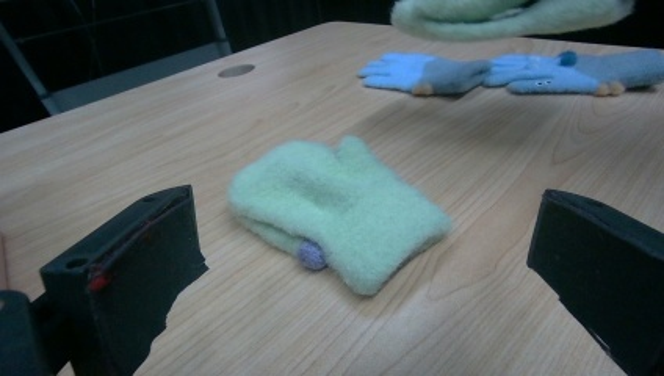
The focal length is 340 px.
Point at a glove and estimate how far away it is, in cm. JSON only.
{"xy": [415, 74], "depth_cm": 32.7}
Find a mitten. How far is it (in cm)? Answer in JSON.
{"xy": [328, 206], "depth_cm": 17.7}
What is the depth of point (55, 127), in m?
0.377
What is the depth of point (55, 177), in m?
0.279
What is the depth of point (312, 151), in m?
0.206
